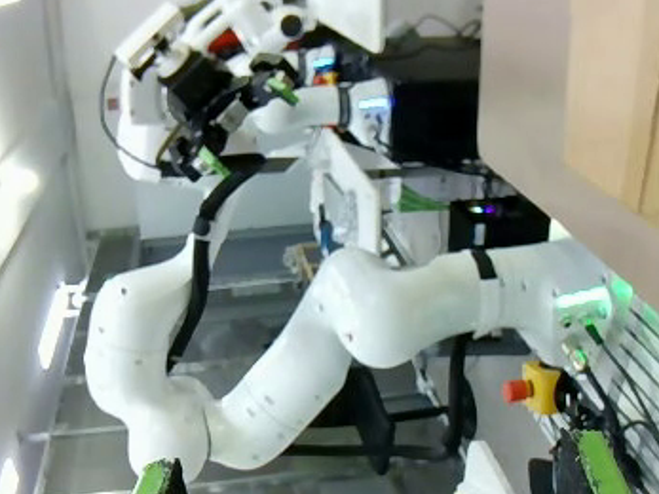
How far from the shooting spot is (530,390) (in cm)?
89.1

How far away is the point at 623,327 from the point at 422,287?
0.837 feet

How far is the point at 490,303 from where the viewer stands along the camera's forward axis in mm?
881

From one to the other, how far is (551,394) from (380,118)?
127.1 centimetres

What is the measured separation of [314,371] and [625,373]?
39.0 cm

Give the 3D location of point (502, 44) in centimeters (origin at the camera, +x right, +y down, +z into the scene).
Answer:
(22.6, -27.1, 87.2)

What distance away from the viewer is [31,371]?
4678 millimetres

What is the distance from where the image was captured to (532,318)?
876 millimetres

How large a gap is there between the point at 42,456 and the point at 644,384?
454.7 centimetres

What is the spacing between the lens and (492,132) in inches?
36.27

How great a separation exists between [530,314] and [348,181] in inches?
56.79

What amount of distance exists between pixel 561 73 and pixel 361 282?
34.3cm

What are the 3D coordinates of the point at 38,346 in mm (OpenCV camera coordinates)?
(-2256, 741, 4993)

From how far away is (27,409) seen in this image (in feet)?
14.70

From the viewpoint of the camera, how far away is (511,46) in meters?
0.85

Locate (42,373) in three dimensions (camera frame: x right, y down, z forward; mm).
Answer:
(-2223, 943, 4965)

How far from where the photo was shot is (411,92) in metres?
1.92

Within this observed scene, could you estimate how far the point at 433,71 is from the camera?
1983 millimetres
